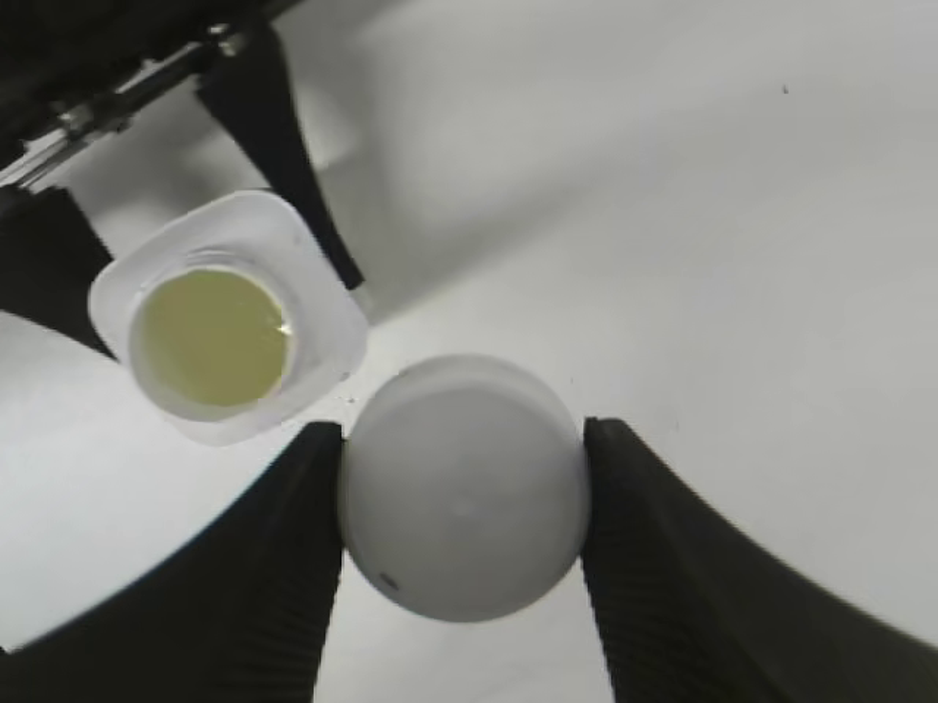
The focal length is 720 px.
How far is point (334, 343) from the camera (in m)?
0.185
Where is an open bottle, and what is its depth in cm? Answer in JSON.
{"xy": [226, 336], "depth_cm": 16.0}
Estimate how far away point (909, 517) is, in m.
0.305
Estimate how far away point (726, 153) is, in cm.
27.7
